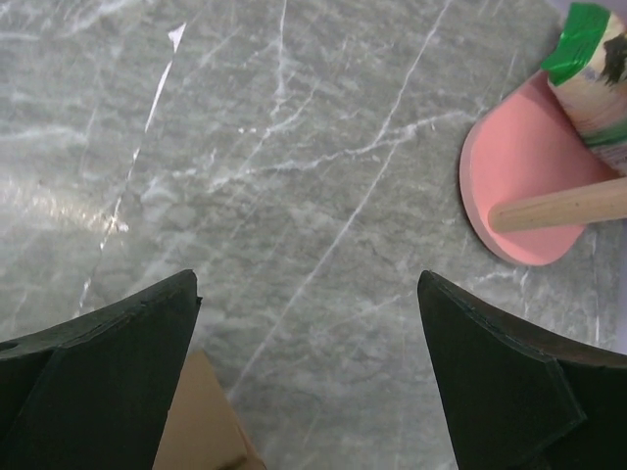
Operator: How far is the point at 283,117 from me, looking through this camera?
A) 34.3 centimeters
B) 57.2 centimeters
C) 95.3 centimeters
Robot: A)
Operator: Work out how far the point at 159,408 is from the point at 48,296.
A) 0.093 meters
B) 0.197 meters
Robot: B)
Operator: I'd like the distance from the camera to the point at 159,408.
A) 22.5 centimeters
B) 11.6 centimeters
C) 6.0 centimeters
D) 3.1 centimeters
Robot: B)
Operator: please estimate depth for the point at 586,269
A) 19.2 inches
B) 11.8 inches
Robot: A)
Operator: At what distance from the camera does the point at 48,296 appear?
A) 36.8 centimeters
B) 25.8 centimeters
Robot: B)
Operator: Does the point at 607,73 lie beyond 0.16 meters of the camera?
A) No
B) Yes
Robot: B)
